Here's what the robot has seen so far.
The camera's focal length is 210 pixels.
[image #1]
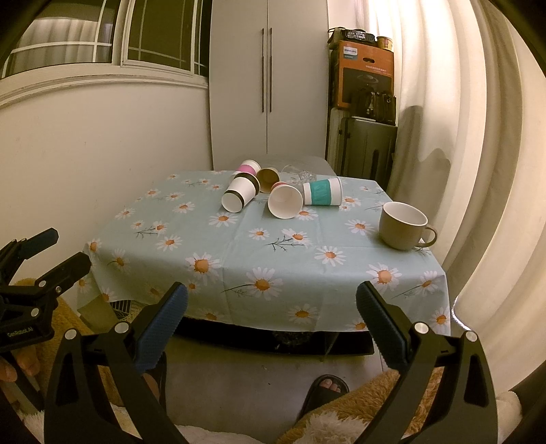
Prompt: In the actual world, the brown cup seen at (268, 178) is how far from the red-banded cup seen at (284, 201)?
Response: About 15.8 cm.

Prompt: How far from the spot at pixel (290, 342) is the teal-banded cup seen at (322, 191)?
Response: About 41.7 cm.

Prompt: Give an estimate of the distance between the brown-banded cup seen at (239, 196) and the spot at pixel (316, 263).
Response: About 22.8 cm.

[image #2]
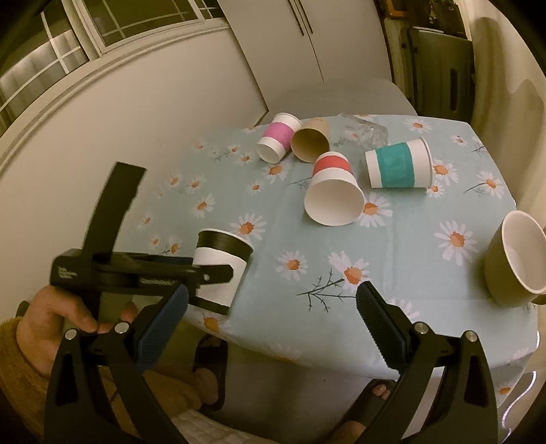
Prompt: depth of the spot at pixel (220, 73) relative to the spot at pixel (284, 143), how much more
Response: About 67.9 cm.

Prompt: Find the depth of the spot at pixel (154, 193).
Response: About 53.7 cm.

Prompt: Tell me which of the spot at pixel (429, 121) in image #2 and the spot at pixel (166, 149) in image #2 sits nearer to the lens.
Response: The spot at pixel (429, 121) in image #2.

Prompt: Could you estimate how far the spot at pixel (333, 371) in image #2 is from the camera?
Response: About 17.3 cm.

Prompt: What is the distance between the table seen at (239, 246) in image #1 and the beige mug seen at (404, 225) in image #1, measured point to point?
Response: About 30.3 cm.

